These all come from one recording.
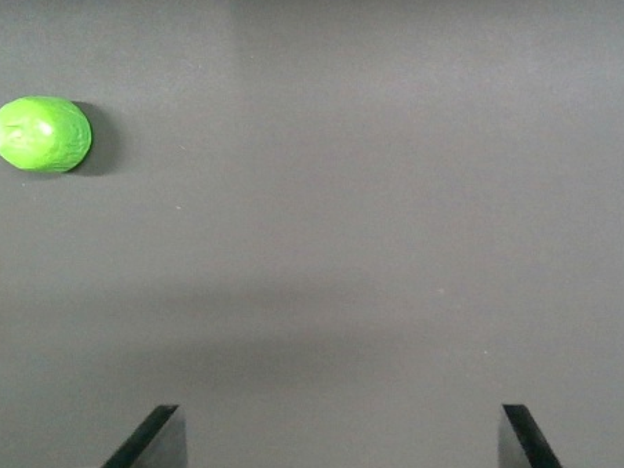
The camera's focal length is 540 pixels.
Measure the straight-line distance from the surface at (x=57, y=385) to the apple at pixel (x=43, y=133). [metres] 0.294 m
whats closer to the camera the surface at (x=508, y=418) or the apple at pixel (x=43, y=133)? the surface at (x=508, y=418)
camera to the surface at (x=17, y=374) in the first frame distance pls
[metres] 0.636 m
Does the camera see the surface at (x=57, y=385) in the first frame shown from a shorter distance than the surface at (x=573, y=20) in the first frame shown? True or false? false
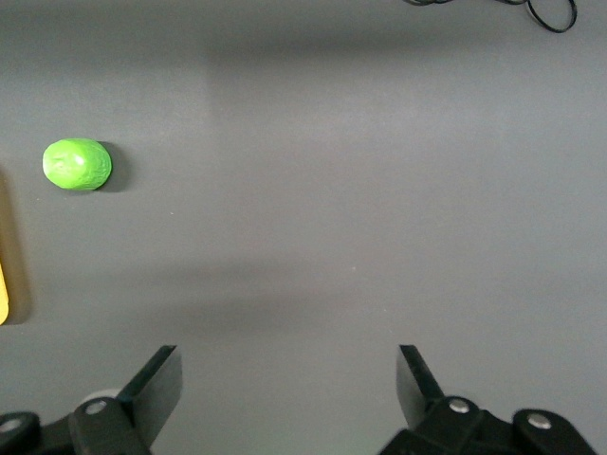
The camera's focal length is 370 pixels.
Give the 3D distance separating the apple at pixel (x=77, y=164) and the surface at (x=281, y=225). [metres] 0.290 m
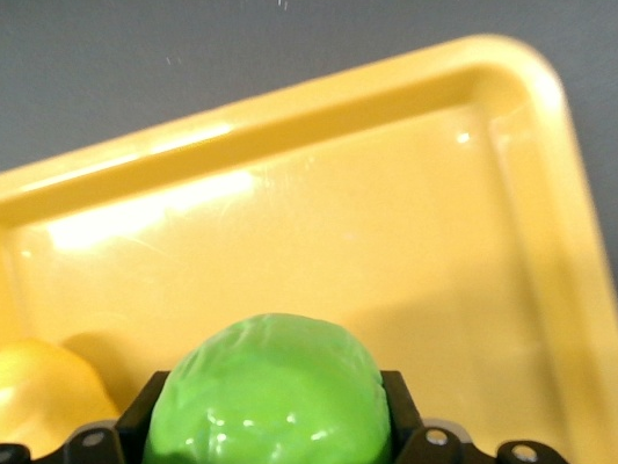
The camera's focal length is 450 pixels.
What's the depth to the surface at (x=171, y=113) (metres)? 0.254 m
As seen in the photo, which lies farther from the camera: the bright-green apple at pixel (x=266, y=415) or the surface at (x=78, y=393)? the surface at (x=78, y=393)
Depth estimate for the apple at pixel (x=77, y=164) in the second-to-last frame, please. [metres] 0.486 m
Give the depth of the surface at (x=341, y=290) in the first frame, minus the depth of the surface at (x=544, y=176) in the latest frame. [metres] 0.365 m
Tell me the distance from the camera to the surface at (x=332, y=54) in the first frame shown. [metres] 0.535 m
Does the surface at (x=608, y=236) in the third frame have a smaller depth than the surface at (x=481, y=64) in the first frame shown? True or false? true
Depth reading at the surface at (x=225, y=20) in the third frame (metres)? 0.251 m
